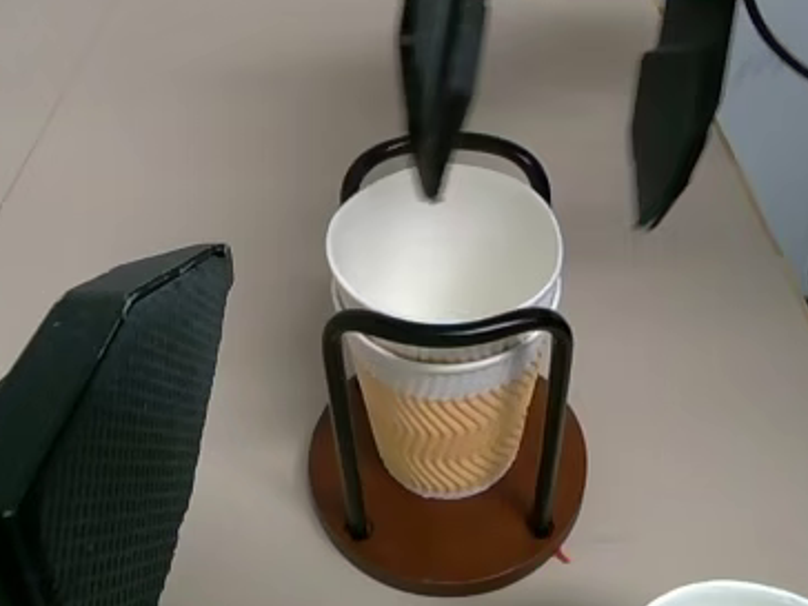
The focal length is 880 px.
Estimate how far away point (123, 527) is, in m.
0.072
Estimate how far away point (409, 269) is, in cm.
29.0
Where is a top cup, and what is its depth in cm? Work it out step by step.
Position in the image: (449, 256)
Opposite edges: (327, 255), (557, 236)
Size in the image = sqrt((557 - 327)^2 + (255 - 236)^2) = 231 px
Actual size ≈ 7.1 cm
Depth = focal length * actual size / size in the image = 880 * 7.1 / 231 = 27.0 cm
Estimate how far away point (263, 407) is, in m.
0.357
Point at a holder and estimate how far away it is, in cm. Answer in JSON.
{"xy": [449, 502], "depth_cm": 31.3}
